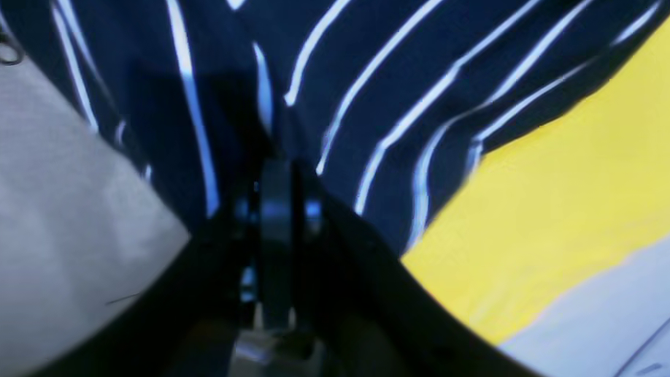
### The spot at x=626, y=171 closer than the spot at x=625, y=44?
no

### Which sits further from the lens, the spot at x=647, y=116 or the spot at x=17, y=98?
spot at x=647, y=116

### What's the depth to the spot at x=529, y=270, in centimeters? Just the number.
29.8

### What distance is the spot at x=171, y=291 from the camera at, in centimeters? Just the number.
6.6

### Could you estimate how far the spot at x=537, y=209 is from the camera, in centimeters? Just the number.
26.8

### distance from the spot at x=647, y=116 to the spot at x=529, y=270, in centimeters? Just the number.
11.6

